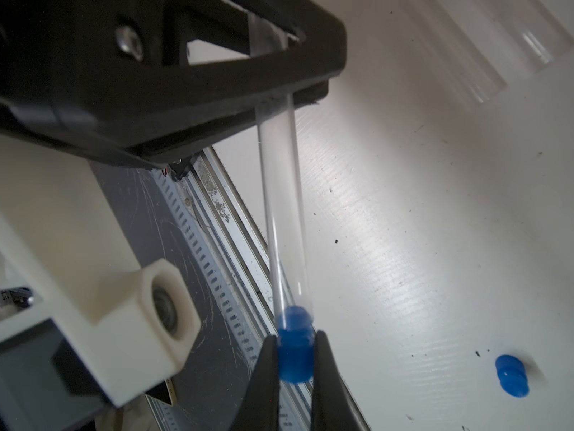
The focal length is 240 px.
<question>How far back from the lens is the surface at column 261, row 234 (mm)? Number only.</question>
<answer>271</answer>
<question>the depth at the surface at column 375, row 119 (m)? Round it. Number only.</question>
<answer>0.18</answer>
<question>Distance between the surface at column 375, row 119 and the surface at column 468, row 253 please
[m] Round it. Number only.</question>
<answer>0.11</answer>
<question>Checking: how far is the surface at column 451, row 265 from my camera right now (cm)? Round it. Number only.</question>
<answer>17</answer>
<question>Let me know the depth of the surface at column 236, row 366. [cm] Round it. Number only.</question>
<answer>35</answer>
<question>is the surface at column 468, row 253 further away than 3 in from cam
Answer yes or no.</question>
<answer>Yes.</answer>
